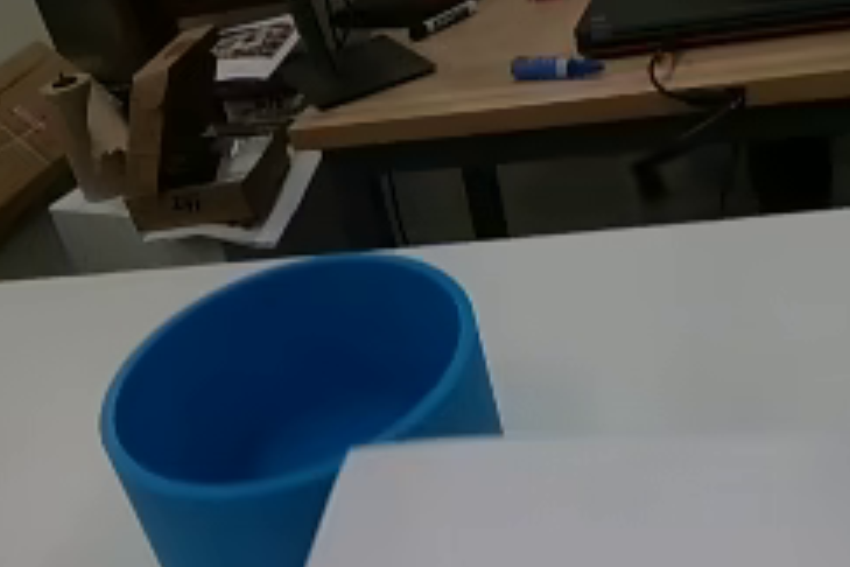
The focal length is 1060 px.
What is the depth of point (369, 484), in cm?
26.5
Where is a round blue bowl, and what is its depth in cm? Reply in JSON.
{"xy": [313, 358], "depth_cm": 54.0}
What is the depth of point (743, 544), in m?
0.222
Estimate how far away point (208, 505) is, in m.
0.392
